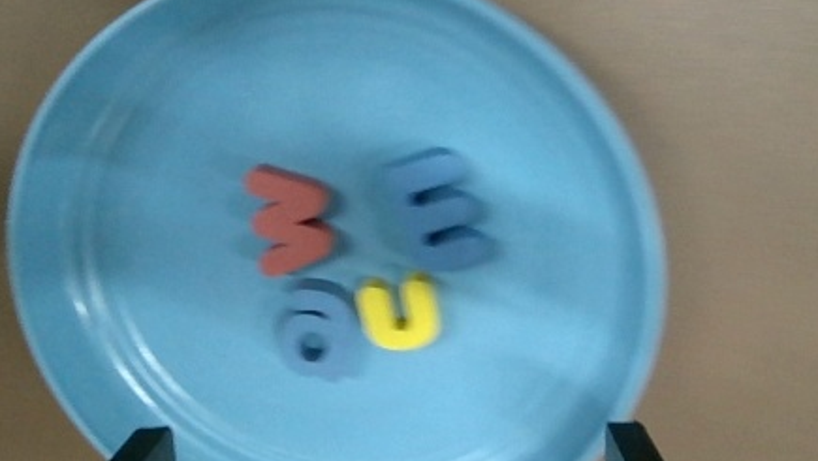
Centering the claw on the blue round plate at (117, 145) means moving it 3.5 inches left and 2.3 inches up.
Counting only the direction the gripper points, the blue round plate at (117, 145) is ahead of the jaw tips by 2.7 inches.
